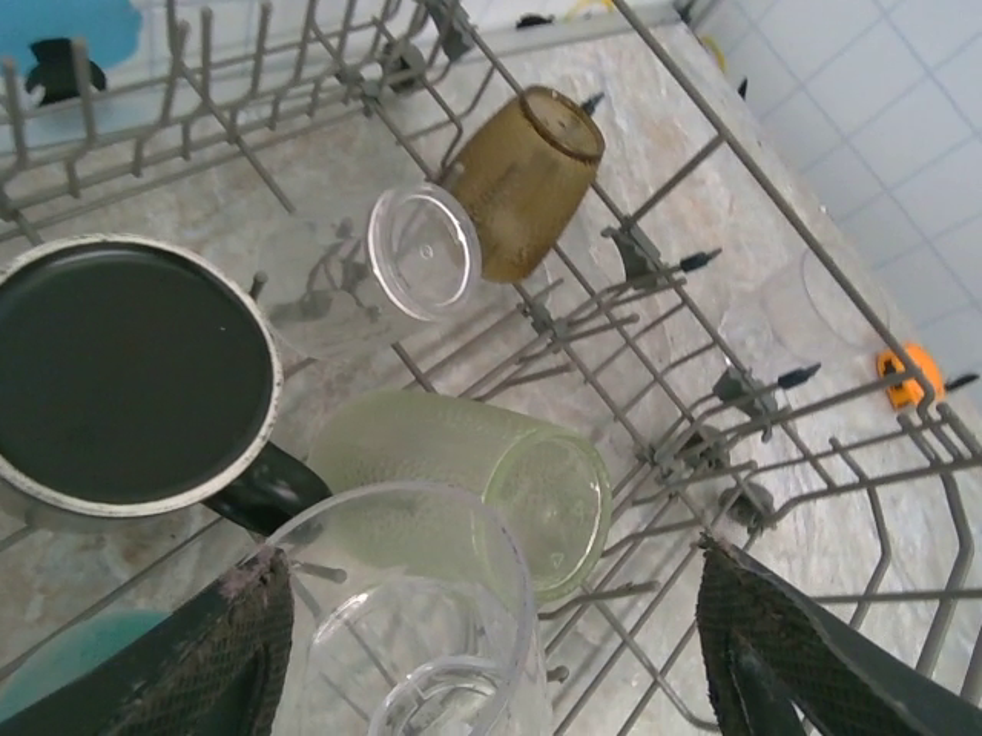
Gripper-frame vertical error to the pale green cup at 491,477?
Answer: down by 46 millimetres
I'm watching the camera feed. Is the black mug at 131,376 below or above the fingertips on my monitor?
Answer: above
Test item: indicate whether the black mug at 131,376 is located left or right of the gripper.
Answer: left
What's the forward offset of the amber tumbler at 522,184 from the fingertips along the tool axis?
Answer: 223 millimetres
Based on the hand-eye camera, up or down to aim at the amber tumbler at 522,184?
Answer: up
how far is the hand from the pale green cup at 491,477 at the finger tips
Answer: 97 millimetres
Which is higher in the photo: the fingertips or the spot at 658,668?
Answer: the fingertips
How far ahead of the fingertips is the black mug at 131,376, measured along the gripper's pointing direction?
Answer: 75 millimetres
